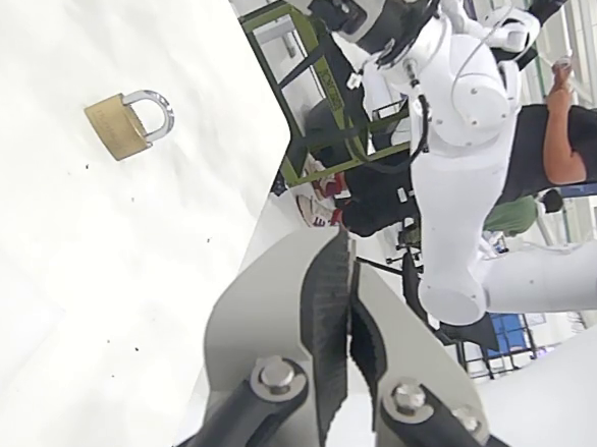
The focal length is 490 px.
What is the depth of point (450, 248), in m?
0.62
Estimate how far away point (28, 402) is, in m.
0.26
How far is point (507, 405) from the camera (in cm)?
41.5
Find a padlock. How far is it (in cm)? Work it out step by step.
Pixel: (112, 118)
Edge pixels: (122, 96), (145, 150)
Apparent span = √((145 − 122)² + (150 − 96)²) = 59 px
Real span ≈ 4.2 cm
Distance = focal length × real span / apparent span = 490 × 4.2 / 59 = 34.9 cm
